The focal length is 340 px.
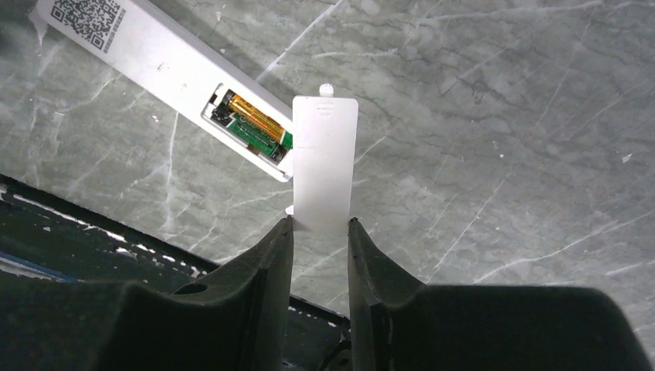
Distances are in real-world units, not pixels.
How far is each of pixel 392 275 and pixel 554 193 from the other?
0.194 m

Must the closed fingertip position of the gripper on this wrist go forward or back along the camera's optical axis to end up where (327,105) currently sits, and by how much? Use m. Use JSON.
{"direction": "back", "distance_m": 0.032}

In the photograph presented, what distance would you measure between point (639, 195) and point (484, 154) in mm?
114

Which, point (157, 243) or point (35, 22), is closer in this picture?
point (35, 22)

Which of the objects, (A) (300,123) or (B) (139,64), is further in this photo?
(B) (139,64)

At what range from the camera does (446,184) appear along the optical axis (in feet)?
0.726

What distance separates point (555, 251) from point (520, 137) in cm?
10.1

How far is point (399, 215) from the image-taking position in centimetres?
23.3

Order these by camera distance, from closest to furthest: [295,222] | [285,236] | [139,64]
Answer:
[285,236] < [295,222] < [139,64]

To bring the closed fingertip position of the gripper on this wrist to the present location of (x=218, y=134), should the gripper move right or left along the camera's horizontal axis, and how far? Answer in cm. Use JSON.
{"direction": "left", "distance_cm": 5.8}

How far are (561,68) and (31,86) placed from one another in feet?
1.010

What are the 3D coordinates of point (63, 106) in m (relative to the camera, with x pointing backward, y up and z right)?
(-0.202, 0.047, -0.164)

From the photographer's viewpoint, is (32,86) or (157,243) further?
(157,243)

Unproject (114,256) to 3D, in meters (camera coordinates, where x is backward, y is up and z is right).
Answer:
(-0.255, -0.056, -0.168)

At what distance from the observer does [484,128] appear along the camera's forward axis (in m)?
0.203

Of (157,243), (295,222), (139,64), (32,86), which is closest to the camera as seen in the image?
(295,222)

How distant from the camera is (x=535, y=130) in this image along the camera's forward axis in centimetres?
20.3

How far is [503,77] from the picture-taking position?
0.189m

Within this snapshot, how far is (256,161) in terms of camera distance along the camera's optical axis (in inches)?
7.61

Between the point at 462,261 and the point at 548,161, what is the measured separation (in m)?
0.092

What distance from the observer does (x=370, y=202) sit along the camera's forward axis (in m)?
0.229

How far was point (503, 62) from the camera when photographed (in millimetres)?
186

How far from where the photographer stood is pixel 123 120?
206 millimetres

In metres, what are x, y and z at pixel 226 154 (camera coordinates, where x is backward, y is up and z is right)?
(-0.214, 0.018, -0.068)

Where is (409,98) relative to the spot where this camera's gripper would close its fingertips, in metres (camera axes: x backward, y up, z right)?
(-0.047, 0.069, 0.050)

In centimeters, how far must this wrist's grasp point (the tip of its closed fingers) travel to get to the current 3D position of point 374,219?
9.3

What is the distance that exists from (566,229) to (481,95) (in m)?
0.123
